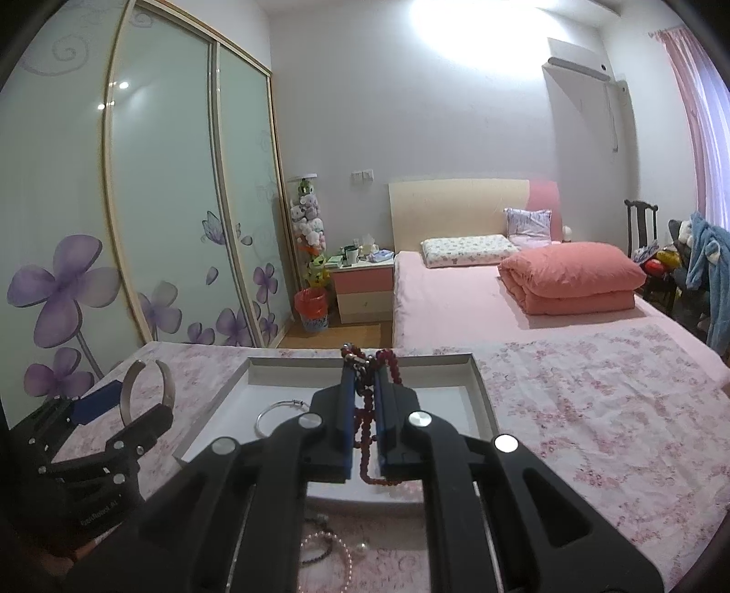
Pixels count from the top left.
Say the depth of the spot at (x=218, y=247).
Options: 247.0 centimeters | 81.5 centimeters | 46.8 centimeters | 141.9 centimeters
141.9 centimeters
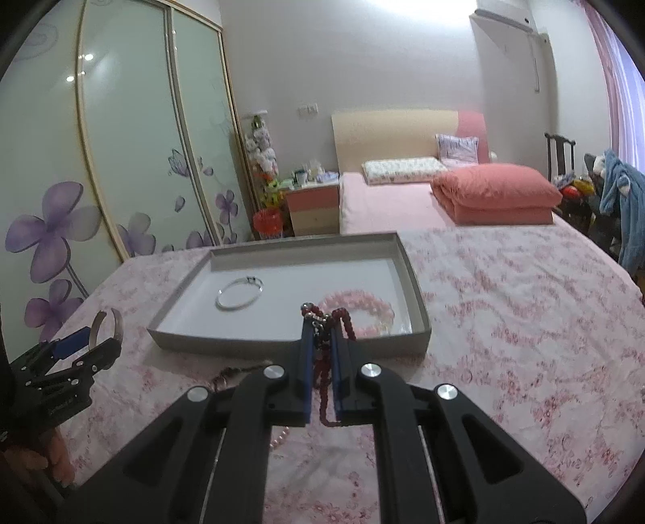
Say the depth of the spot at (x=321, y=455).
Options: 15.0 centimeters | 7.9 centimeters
15.0 centimeters
